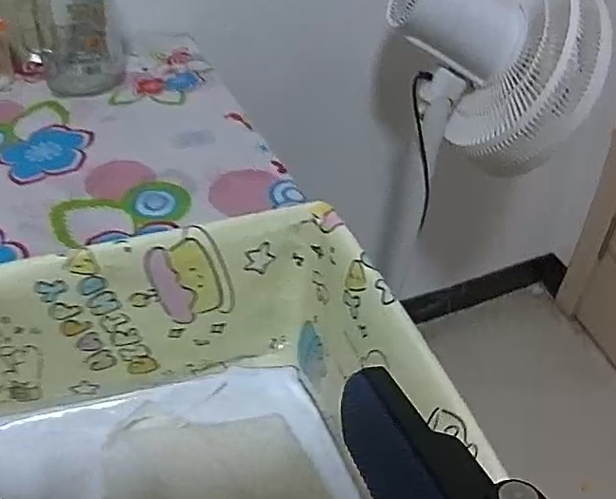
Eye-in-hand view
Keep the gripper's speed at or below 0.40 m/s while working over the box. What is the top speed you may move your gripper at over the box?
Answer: 0.40 m/s
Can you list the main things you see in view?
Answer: Patterned yellow box, flowery tablecloth, white fan, glassware, dark gripper part
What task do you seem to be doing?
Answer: I seem to be reaching into or over a patterned yellow box, perhaps to pick up or place something, though the exact task isn't clear.
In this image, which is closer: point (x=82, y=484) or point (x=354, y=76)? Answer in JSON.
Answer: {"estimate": "point (x=82, y=484)"}
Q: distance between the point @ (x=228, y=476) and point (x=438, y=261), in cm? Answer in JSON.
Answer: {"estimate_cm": 100.1}
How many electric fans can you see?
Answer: I can see one electric fan.
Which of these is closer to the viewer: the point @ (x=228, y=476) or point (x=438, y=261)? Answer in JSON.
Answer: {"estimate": "point @ (x=228, y=476)"}
